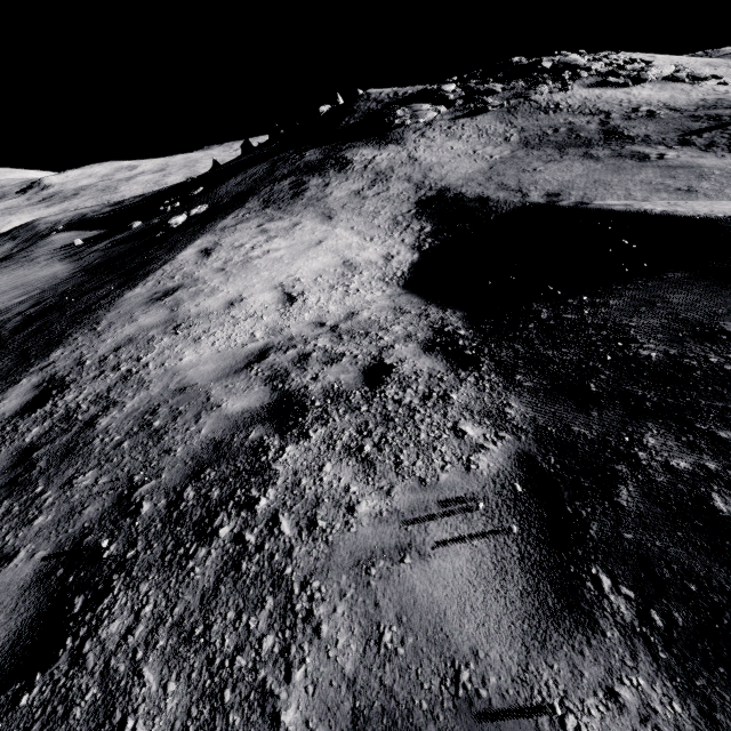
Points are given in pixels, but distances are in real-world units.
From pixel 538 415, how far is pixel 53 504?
4.34m

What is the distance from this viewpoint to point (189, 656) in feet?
6.22

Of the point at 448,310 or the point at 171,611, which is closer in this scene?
the point at 171,611

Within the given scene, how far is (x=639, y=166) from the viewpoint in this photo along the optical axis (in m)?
10.6

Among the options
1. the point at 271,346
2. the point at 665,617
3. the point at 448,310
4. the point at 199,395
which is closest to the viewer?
the point at 665,617

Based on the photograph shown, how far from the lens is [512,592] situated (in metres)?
1.82

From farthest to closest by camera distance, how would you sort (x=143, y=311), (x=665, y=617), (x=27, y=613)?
(x=143, y=311)
(x=27, y=613)
(x=665, y=617)

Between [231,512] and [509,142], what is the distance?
18945 millimetres

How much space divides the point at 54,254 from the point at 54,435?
23.9 metres

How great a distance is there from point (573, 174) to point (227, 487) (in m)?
13.4

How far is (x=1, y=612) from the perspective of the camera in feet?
7.91

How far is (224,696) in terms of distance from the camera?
1.71 metres

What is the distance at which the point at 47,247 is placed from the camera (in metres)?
27.0

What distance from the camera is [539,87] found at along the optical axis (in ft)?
67.1

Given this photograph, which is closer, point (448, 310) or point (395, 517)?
point (395, 517)

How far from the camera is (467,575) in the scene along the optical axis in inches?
75.9

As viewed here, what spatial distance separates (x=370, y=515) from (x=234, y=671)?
1.03 m

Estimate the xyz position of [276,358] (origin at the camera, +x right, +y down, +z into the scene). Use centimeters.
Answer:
(-123, -10, 507)

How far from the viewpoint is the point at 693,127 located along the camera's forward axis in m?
13.0

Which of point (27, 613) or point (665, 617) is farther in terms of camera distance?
point (27, 613)

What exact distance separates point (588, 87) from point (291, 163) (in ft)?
56.1

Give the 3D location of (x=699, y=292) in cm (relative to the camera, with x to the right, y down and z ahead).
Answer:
(371, -81, 406)

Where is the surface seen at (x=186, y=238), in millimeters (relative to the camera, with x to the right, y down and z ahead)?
(-5999, -4274, 12266)
